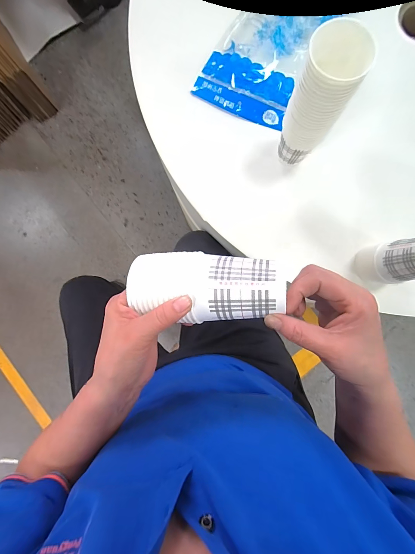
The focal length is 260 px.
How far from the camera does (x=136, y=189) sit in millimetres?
1082

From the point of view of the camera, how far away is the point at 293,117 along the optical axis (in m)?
0.37

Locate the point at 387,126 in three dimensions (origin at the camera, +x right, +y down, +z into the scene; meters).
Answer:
(0.373, -0.312, 0.539)

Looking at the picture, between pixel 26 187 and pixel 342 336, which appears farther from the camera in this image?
pixel 26 187

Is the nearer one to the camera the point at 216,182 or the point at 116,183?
the point at 216,182

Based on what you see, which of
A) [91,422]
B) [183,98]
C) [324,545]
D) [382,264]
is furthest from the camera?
[183,98]

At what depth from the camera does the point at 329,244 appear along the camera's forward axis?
0.50m

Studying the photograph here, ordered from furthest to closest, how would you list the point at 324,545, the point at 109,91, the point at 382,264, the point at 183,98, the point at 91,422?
1. the point at 109,91
2. the point at 183,98
3. the point at 382,264
4. the point at 91,422
5. the point at 324,545

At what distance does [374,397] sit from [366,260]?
0.30 m

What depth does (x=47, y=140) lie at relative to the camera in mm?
1059

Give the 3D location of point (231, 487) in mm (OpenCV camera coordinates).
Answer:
(19, 167, 206)

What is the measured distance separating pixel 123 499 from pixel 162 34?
703 mm

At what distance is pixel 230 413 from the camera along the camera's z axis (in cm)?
27.9

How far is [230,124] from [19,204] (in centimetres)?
98.9

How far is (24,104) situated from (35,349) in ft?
3.19

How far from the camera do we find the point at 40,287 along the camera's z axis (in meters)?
1.09

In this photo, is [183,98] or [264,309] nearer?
[264,309]

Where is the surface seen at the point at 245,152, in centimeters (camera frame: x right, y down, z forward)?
(7.5, -24.3, 50.8)

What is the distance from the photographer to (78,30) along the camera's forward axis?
1056 millimetres

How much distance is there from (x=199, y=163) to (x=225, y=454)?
1.562 ft

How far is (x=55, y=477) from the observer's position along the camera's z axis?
27.5 cm

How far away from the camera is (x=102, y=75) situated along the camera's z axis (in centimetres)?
101.4

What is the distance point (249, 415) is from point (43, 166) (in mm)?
1221
